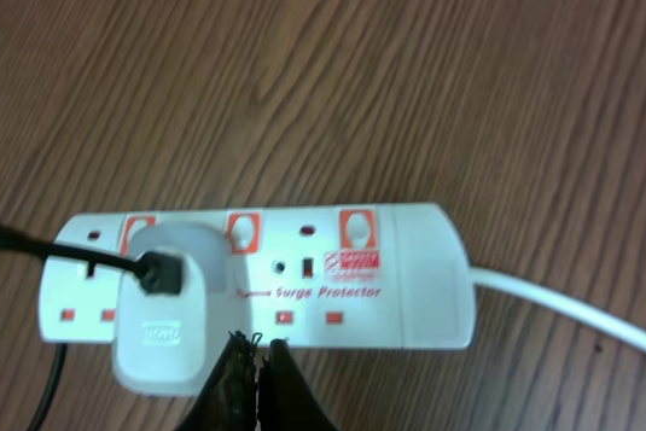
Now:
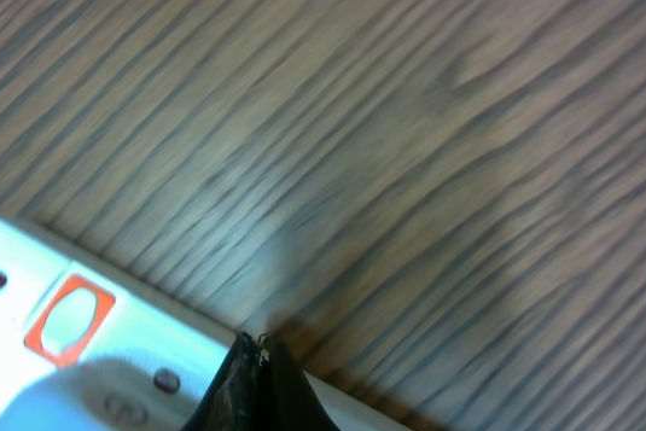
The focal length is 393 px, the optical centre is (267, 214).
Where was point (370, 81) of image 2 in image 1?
[216, 116]
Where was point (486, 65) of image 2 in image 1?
[270, 84]
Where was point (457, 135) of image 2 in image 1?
[269, 124]
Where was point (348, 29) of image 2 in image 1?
[196, 95]
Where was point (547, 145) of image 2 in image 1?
[314, 110]
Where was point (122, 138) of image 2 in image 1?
[100, 199]
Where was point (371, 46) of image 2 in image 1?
[210, 99]
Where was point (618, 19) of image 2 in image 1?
[324, 37]
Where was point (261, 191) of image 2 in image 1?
[182, 194]
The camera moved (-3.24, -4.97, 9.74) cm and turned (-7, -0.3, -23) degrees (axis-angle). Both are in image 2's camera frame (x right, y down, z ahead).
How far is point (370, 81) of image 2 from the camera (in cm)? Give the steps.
Match in image 1: (216, 116)
Lens distortion: small
With the camera's turn undone = (216, 116) rotated by (7, 0.3, 23) degrees = (270, 52)
Parallax in x = 270 - 370 = -100 px
Pixels from centre = 270 - 267 = 3 px
Depth = (focal length · move right - pixels from centre · move ahead) / parallax = (393 · (-3.24) - 3 · 9.74) / (-100) = (-1273.32 - 29.22) / (-100) = -1302.54 / (-100) = 13.0 cm
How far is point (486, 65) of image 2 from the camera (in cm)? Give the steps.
Match in image 1: (270, 84)
Lens distortion: small
With the camera's turn undone = (270, 84) rotated by (7, 0.3, 23) degrees = (335, 42)
Parallax in x = 335 - 486 = -151 px
Pixels from centre = 335 - 267 = 68 px
Depth = (focal length · move right - pixels from centre · move ahead) / parallax = (393 · (-3.24) - 68 · 9.74) / (-151) = (-1273.32 - 662.32) / (-151) = -1935.64 / (-151) = 12.8 cm
